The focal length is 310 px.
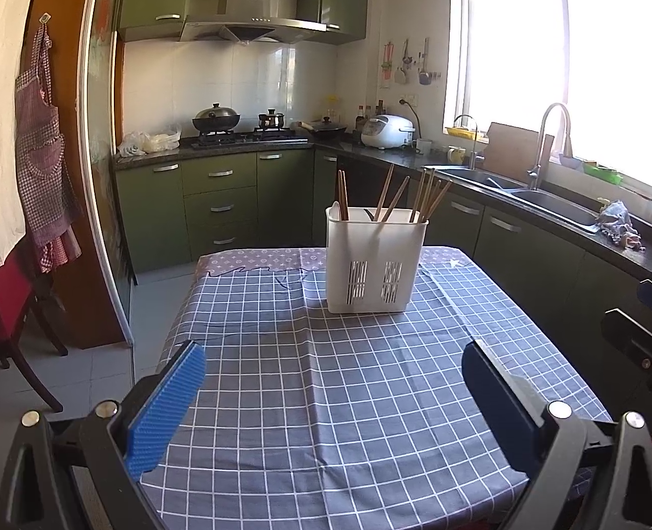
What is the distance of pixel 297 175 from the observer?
1983mm

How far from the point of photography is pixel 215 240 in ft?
6.288

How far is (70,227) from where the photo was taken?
0.962 metres

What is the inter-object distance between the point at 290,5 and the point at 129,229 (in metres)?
2.014

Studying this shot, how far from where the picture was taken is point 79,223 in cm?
97.5

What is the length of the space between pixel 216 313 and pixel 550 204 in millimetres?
1320

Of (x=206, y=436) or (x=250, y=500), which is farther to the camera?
(x=206, y=436)

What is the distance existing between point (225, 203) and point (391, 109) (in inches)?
51.31

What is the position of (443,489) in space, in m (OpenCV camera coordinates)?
(0.114, 0.222, 0.234)

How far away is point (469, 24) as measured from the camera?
1354 mm

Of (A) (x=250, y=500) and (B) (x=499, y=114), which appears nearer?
(A) (x=250, y=500)

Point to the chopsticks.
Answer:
(396, 196)

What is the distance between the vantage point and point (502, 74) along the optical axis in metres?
1.305

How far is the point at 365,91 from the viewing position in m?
2.055

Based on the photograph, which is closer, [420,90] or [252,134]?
[420,90]

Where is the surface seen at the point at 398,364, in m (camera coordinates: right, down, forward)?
(0.097, 0.134, 0.398)

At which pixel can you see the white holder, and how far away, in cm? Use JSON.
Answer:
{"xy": [376, 265], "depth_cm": 45.2}

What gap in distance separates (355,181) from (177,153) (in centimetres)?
103.5

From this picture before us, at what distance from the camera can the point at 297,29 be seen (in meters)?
1.621
